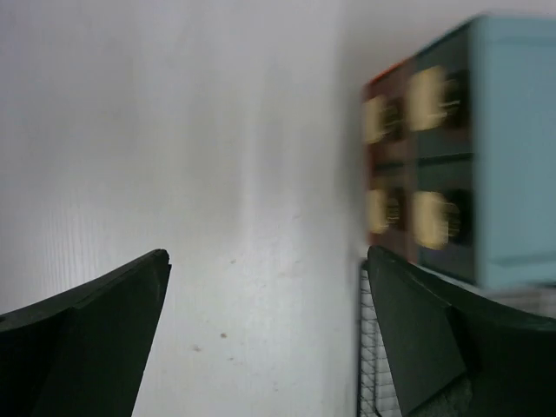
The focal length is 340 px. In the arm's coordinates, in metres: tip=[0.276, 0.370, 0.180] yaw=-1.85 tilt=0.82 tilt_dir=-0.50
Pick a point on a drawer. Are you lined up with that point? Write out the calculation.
Drawer: pixel (443, 204)
Going straight down, the gripper lands at: (233, 218)
Offset right in the picture ≈ 0.123 m
Offset up in the picture ≈ 0.016 m
Picture right, in the arm's axes = (cos(yaw), sin(yaw)) = (cos(-1.85), sin(-1.85)) = (-0.276, -0.961)
Picture up, in the arm's axes = (-sin(yaw), cos(yaw)) = (0.961, -0.276)
Move = offset right × picture right + offset up × picture up = 0.123 × (-0.276, -0.961) + 0.016 × (0.961, -0.276) = (-0.019, -0.123) m
New position = tip + move = (0.276, 0.370) + (-0.019, -0.123) = (0.257, 0.247) m
Distance to move = √((-0.019)² + (-0.123)²) = 0.124 m
Lined up (within 0.02 m)? 0.124 ≥ 0.02, so no
